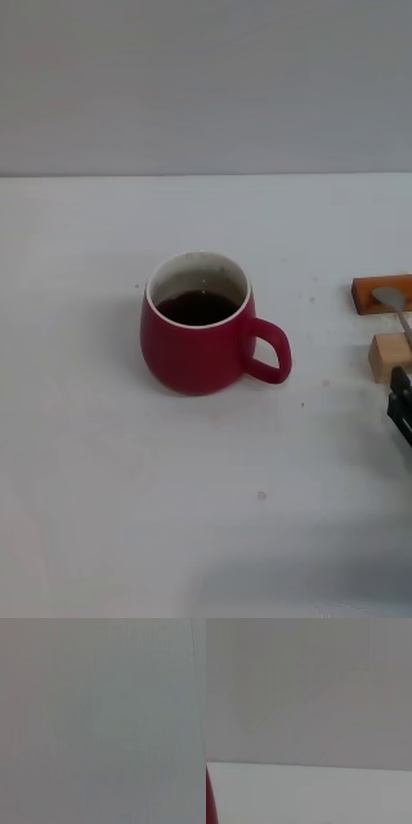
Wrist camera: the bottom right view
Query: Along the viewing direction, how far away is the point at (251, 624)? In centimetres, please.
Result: I'd say 45.4cm.
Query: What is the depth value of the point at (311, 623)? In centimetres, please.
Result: Roughly 43.9cm from the viewpoint.
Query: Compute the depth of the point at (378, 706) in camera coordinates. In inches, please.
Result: Roughly 17.7in.
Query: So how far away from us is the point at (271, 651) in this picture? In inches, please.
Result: The depth is 18.0in.
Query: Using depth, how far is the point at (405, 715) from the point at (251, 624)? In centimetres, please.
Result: Best guess: 17.0cm.
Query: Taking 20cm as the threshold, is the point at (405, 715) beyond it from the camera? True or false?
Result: True
